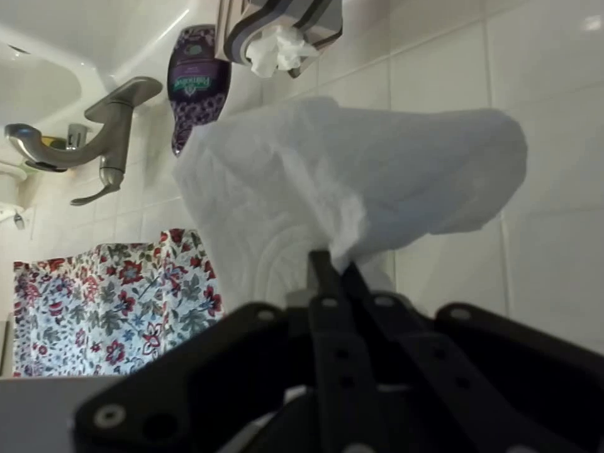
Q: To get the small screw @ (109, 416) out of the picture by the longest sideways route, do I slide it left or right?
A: Right
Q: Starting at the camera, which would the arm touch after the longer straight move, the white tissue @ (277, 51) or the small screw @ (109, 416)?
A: The white tissue
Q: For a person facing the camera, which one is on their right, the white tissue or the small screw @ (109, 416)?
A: The small screw
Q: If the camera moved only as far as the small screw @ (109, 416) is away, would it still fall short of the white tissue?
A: Yes
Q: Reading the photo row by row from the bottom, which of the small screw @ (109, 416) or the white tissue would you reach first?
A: The small screw
